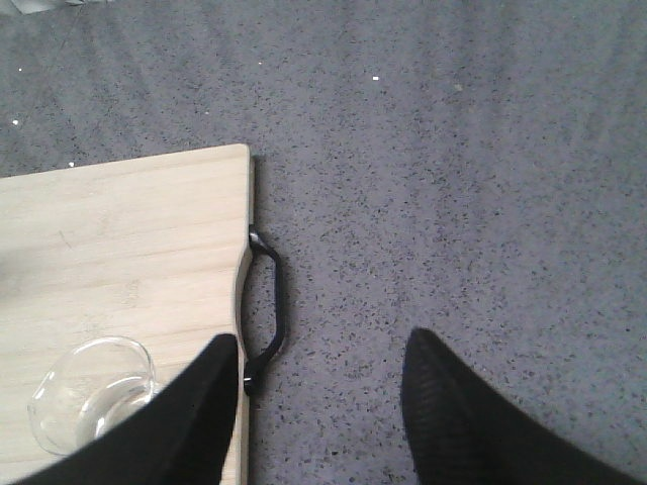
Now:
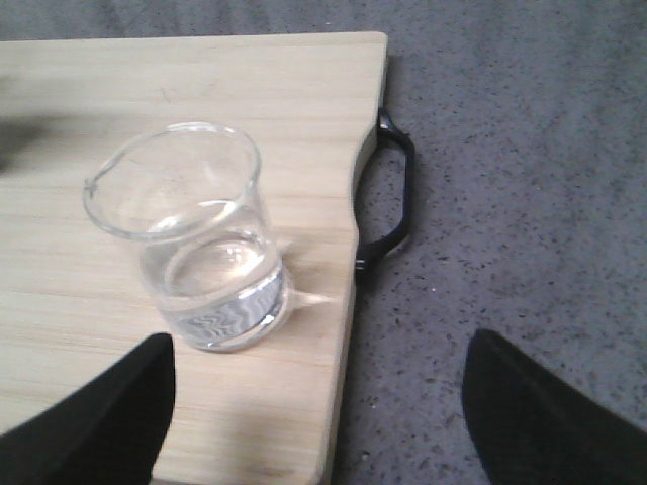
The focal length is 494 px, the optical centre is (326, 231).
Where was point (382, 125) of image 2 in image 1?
[254, 240]
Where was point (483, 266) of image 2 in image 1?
[339, 355]
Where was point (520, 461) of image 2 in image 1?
on the gripper
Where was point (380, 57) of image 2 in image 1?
[245, 172]
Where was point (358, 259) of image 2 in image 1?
[246, 378]
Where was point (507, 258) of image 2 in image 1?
[356, 344]
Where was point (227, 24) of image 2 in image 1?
[107, 136]
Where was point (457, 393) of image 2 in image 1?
[326, 466]
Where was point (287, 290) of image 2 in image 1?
hidden
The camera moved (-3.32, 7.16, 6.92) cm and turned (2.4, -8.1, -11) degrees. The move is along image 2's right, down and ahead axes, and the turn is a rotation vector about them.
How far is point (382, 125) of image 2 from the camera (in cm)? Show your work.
Same point in image 1: (254, 240)
Lens distortion: small
Corrected for the turn = (254, 240) rotated by (-2.4, 8.1, 11) degrees = (322, 253)
Parallax in y = 253 - 125 = 128 px
Pixels from centre = 253 - 231 = 22 px
Depth = (focal length × move down - pixels from centre × move ahead) / parallax = (494 × 7.16 - 22 × 6.92) / 128 = (3537.04 - 152.24) / 128 = 3384.8 / 128 = 26.4 cm
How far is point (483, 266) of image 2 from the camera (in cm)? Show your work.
Same point in image 1: (339, 355)
Lens distortion: small
Corrected for the turn = (339, 355) rotated by (-2.4, 8.1, 11) degrees = (383, 386)
Parallax in y = 386 - 266 = 120 px
Pixels from centre = 386 - 231 = 155 px
Depth = (focal length × move down - pixels from centre × move ahead) / parallax = (494 × 7.16 - 155 × 6.92) / 120 = (3537.04 - 1072.6) / 120 = 2464.44 / 120 = 20.5 cm
